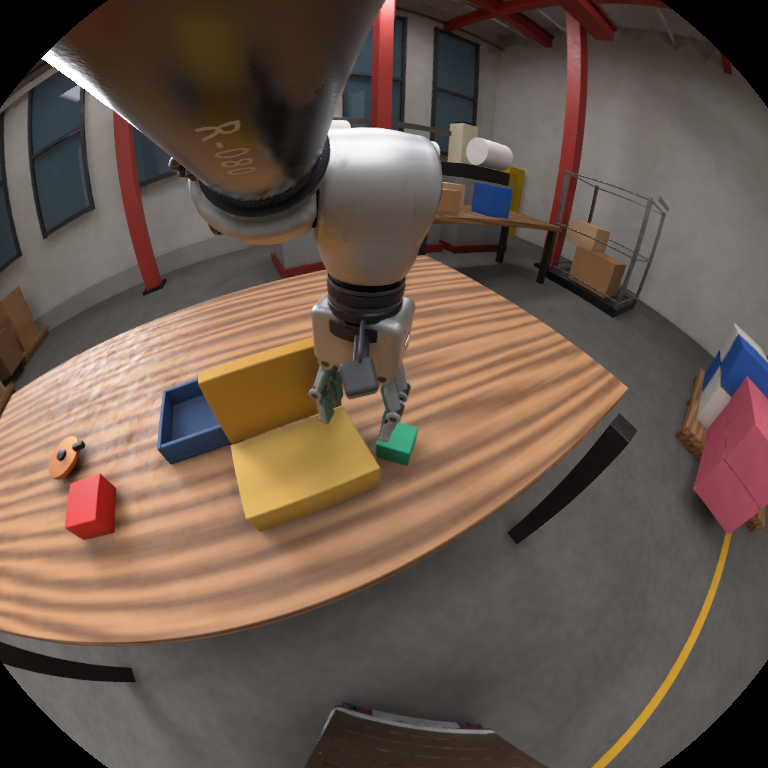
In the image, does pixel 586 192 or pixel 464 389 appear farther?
pixel 586 192

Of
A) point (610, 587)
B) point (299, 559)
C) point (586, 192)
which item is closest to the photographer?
point (299, 559)

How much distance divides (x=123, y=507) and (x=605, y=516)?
5.739 feet

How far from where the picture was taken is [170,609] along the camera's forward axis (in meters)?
0.21

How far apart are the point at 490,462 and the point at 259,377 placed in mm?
351

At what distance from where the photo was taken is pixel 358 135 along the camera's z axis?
4.71 inches

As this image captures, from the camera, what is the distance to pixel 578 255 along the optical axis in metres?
2.87

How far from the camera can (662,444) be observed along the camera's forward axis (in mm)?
1290

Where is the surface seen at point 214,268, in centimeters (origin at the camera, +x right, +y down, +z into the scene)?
(-249.9, -170.3, 345.3)

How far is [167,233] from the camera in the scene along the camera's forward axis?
10.725 ft

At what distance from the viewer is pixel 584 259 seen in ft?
9.23

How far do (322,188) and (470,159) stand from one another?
4.47 meters

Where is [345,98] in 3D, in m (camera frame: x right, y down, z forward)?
(-0.646, -4.790, 3.033)

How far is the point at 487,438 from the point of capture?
44.4 centimetres

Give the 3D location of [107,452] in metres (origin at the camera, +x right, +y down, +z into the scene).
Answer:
(-0.555, 0.137, 0.368)

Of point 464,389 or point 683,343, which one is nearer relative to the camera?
point 464,389

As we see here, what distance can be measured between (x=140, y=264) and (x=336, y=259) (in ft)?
14.82

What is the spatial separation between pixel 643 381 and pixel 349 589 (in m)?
2.80

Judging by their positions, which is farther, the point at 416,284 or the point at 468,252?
the point at 468,252

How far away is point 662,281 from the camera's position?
2920 mm

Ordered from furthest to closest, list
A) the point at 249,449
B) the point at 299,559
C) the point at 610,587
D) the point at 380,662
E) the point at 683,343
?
the point at 683,343 → the point at 610,587 → the point at 380,662 → the point at 249,449 → the point at 299,559

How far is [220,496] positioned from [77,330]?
4.86m

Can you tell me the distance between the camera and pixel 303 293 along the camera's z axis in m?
0.83
